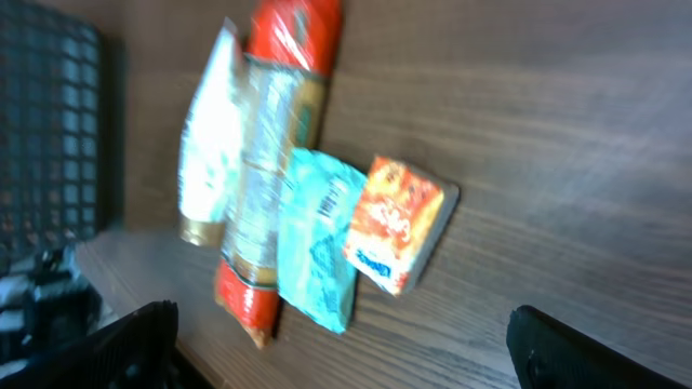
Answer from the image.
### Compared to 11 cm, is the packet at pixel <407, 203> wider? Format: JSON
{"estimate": false}

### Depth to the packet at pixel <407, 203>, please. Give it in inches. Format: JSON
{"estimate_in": 8.3}

